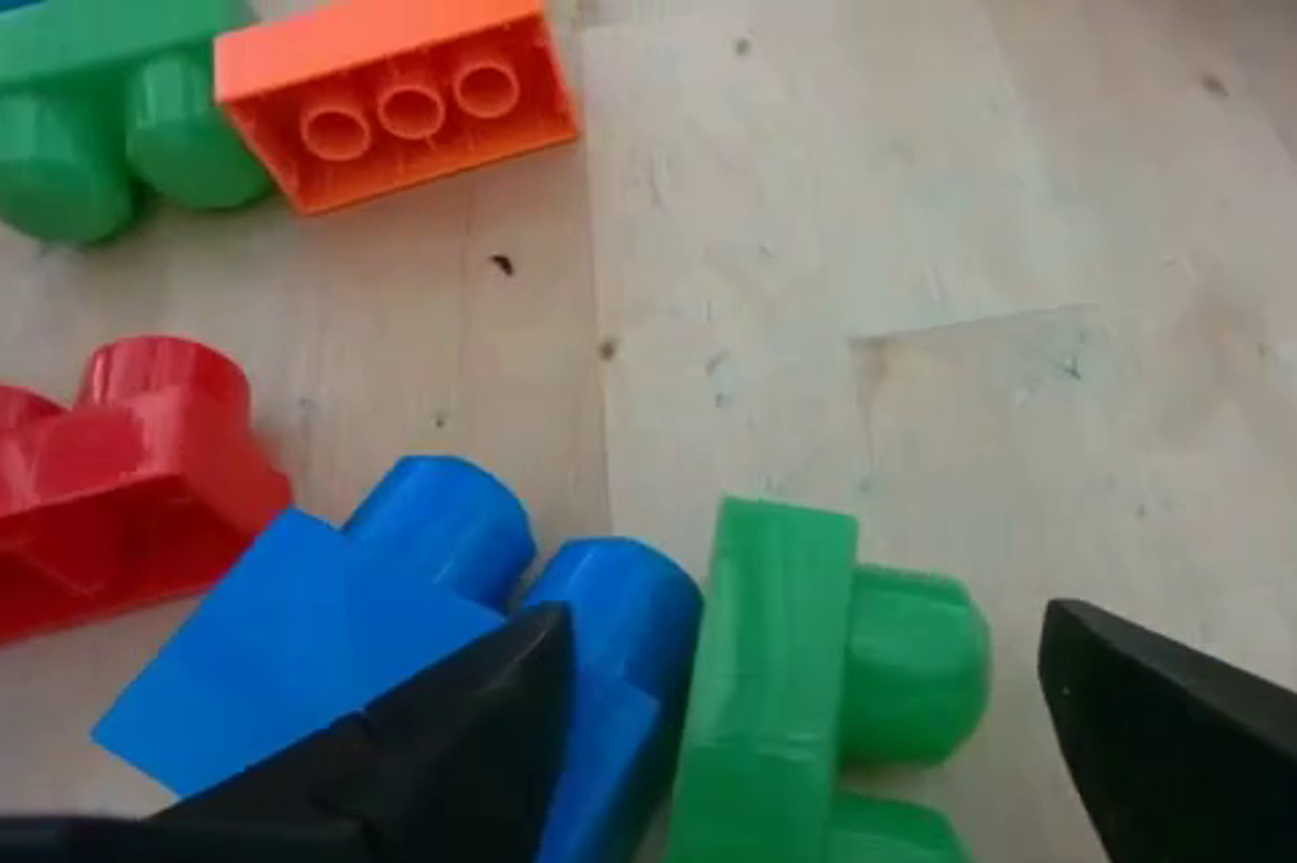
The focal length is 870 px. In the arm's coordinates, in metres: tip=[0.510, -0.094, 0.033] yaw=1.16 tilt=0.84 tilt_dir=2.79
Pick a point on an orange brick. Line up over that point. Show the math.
Orange brick: pixel (379, 92)
Spot straight below the gripper: (803, 633)
Error right in the image ~ -0.073 m
Error up in the image ~ 0.102 m
Image right, in the arm's axes = (cos(yaw), sin(yaw)) = (cos(1.16), sin(1.16)) = (0.399, 0.917)
Image up, in the arm's axes = (-sin(yaw), cos(yaw)) = (-0.917, 0.399)
Move = error right * image right + error up * image up = -0.073 * (0.399, 0.917) + 0.102 * (-0.917, 0.399) = (-0.123, -0.026) m
New position = tip + move = (0.510, -0.094) + (-0.123, -0.026) = (0.387, -0.120) m
Length of the move = sqrt((-0.123)**2 + (-0.026)**2) = 0.126 m
Lined up before moving (within 0.02 m)? 0.126 >= 0.02, so no
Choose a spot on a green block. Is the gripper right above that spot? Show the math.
Green block: pixel (765, 821)
Spot straight below the gripper: (803, 633)
Error right in the image ~ -0.005 m
Error up in the image ~ -0.023 m
Image right, in the arm's axes = (cos(yaw), sin(yaw)) = (cos(1.16), sin(1.16)) = (0.399, 0.917)
Image up, in the arm's axes = (-sin(yaw), cos(yaw)) = (-0.917, 0.399)
Move = error right * image right + error up * image up = -0.005 * (0.399, 0.917) + (-0.023) * (-0.917, 0.399) = (0.019, -0.014) m
New position = tip + move = (0.510, -0.094) + (0.019, -0.014) = (0.529, -0.108) m
Length of the move = sqrt(0.019**2 + (-0.014)**2) = 0.024 m
Lined up (within 0.02 m)? 0.024 >= 0.02, so no
